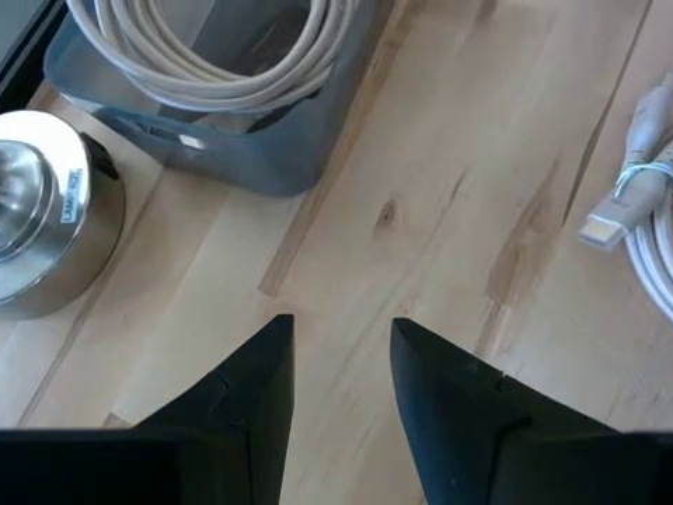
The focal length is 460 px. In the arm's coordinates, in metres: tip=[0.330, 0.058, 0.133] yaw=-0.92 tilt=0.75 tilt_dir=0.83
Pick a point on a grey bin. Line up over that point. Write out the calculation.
Grey bin: pixel (271, 160)
Going straight down, the gripper lands at: (366, 390)
Error right in the image ~ -0.038 m
Error up in the image ~ 0.104 m
Image right, in the arm's axes = (cos(yaw), sin(yaw)) = (cos(-0.92), sin(-0.92)) = (0.606, -0.796)
Image up, in the arm's axes = (-sin(yaw), cos(yaw)) = (0.796, 0.606)
Move = error right * image right + error up * image up = -0.038 * (0.606, -0.796) + 0.104 * (0.796, 0.606) = (0.060, 0.093) m
Target = tip + move = (0.330, 0.058) + (0.060, 0.093) = (0.390, 0.151) m
Length of the move = sqrt(0.060**2 + 0.093**2) = 0.111 m
Lined up before the move (within 0.02 m)? 0.111 >= 0.02, so no
